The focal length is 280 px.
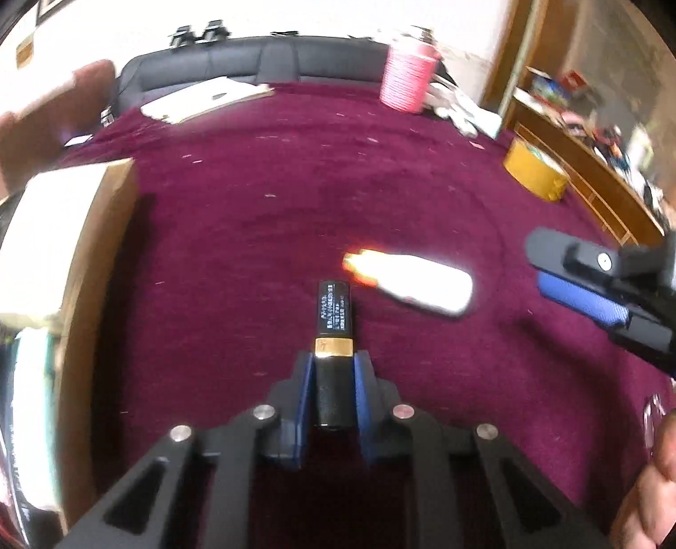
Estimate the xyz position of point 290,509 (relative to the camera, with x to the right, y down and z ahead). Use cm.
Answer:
(-2.0, 9.8, 8.3)

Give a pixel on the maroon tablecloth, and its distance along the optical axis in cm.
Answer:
[290,200], 20.8 cm

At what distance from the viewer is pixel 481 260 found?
199 millimetres

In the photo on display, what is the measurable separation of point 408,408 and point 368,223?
0.149 m

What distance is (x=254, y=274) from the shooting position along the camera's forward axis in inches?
6.23

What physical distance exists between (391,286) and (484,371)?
0.251 feet

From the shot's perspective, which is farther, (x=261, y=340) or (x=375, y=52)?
(x=375, y=52)

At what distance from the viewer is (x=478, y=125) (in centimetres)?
43.1

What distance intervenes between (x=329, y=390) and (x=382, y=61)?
1556mm

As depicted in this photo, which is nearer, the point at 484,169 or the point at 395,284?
the point at 395,284

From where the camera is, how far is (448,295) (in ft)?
0.456

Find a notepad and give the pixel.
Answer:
(205,98)

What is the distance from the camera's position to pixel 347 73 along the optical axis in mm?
1113

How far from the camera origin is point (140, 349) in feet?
0.377

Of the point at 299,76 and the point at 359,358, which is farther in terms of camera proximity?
the point at 299,76

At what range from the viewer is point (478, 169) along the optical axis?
0.321 meters

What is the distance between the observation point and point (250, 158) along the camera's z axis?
0.246 meters

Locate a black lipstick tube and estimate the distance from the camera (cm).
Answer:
(333, 330), 11.8 cm

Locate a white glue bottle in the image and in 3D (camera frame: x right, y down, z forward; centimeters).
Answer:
(417, 281), at (4.3, 0.3, 14.3)

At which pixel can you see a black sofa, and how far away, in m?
(263, 62), 0.989 m

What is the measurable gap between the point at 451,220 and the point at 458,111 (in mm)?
377

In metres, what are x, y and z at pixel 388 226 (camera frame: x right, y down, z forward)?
(0.038, -0.036, 0.205)

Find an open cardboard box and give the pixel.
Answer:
(93,254)
